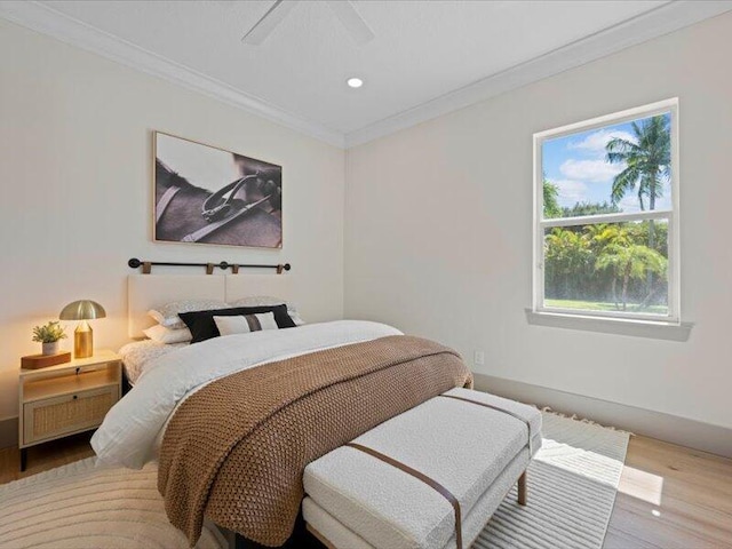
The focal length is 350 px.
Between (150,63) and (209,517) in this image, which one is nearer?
(209,517)

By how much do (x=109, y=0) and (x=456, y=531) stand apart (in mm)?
3359

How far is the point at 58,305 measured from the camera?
2402mm

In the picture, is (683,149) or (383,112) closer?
(683,149)

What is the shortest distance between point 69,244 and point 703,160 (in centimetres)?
425

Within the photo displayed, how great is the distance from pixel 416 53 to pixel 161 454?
3029mm

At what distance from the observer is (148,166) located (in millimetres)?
2805

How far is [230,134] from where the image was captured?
10.9 ft

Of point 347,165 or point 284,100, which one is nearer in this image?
point 284,100

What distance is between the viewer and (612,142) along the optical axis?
262 centimetres

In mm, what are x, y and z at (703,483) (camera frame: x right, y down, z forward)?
(1808, 1117, 1862)

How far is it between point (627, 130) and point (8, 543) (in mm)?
4179

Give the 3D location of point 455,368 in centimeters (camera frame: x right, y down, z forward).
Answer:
(56, 59, 216)

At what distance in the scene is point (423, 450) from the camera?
1.30m

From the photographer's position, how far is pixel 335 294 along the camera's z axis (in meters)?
4.32

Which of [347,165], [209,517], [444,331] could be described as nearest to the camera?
[209,517]

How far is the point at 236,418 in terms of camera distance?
1.24 metres

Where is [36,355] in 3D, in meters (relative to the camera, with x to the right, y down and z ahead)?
(-2.13, 0.52, 2.24)

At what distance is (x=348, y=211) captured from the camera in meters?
4.38

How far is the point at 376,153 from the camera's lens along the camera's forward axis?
4.05 m

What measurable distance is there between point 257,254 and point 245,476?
2668mm

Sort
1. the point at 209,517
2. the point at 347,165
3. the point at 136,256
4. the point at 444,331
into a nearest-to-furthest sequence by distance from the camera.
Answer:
the point at 209,517, the point at 136,256, the point at 444,331, the point at 347,165

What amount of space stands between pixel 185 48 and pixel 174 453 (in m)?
2.83
